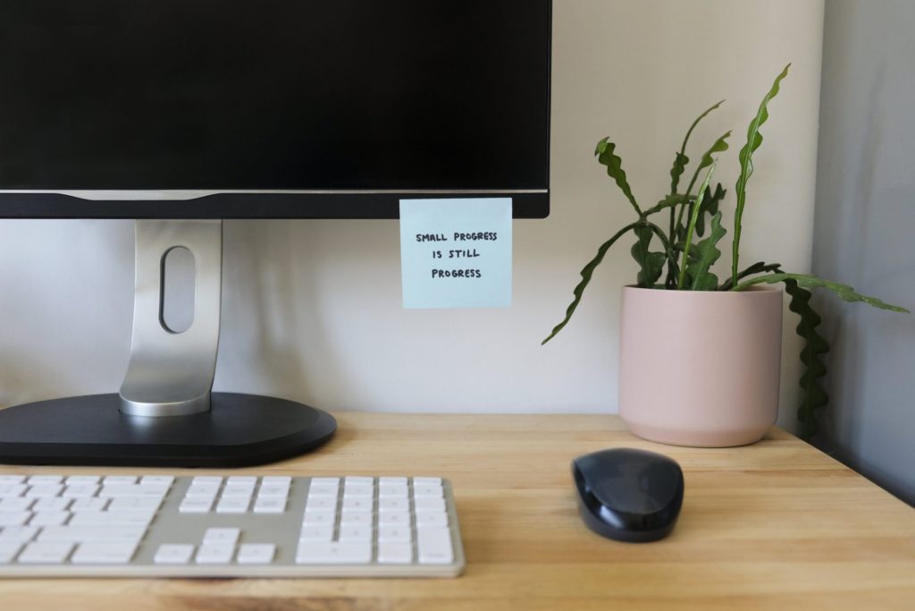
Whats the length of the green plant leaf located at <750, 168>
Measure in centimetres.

15.4 centimetres

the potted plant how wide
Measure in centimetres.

25.3 centimetres

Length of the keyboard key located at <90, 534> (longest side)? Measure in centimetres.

5.6 centimetres

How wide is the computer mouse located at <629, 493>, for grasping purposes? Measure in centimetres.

6.1 centimetres

